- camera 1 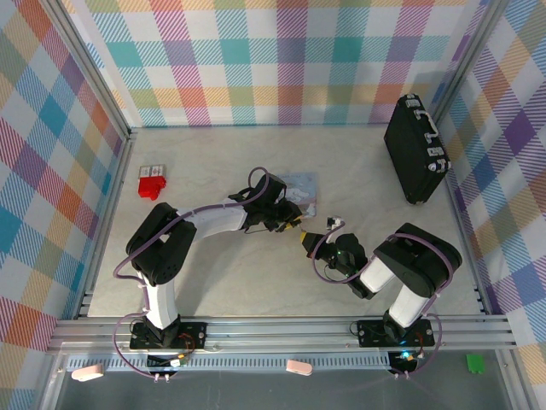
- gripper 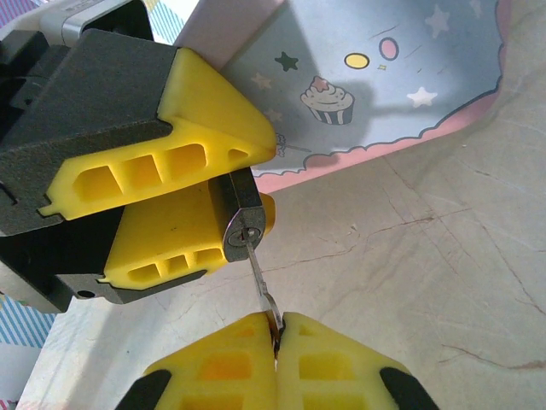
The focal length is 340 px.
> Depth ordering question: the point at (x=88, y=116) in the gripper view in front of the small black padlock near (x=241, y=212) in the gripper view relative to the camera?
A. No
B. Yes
B
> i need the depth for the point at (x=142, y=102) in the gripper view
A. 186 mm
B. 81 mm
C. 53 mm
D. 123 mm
B
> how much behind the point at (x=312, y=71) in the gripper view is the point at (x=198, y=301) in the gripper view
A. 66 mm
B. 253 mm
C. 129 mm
C
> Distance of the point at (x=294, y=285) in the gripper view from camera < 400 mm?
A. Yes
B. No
A
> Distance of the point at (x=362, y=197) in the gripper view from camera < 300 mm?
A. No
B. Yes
B
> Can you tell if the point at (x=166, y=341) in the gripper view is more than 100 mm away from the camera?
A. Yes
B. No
A
